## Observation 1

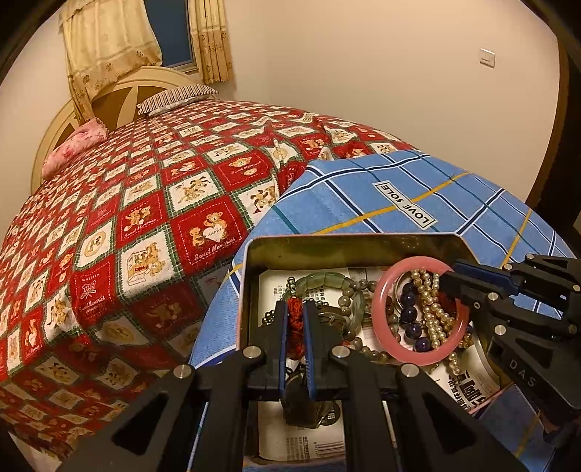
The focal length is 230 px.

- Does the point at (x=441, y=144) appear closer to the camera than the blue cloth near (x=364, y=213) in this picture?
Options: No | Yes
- No
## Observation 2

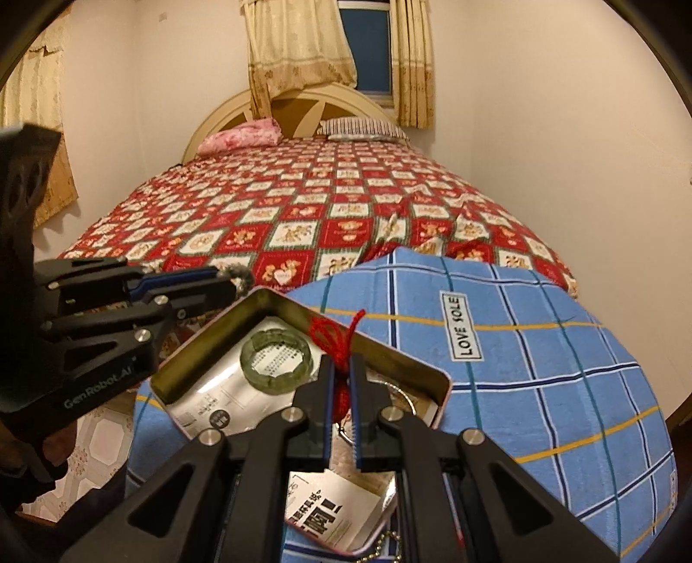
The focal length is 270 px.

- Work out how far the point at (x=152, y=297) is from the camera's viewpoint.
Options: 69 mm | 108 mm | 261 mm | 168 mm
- 108 mm
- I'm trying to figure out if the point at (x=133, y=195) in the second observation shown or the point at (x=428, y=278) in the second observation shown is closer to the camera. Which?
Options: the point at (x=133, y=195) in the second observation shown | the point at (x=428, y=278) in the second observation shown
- the point at (x=428, y=278) in the second observation shown
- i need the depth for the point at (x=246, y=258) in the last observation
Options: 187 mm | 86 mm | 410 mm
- 410 mm
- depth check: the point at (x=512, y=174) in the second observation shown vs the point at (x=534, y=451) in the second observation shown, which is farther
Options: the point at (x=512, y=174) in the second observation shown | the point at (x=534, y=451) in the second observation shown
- the point at (x=512, y=174) in the second observation shown
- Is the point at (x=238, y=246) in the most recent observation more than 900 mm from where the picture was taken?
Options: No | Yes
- No
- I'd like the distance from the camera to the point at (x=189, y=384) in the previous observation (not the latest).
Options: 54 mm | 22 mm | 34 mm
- 54 mm
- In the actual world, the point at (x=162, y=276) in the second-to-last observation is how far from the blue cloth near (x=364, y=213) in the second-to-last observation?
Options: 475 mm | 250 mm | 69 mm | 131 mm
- 250 mm
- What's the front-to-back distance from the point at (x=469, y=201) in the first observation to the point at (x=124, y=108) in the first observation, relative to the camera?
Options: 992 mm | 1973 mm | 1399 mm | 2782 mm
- 992 mm
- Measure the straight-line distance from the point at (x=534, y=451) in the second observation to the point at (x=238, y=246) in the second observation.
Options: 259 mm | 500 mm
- 500 mm
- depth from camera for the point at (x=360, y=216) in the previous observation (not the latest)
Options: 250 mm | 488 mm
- 250 mm
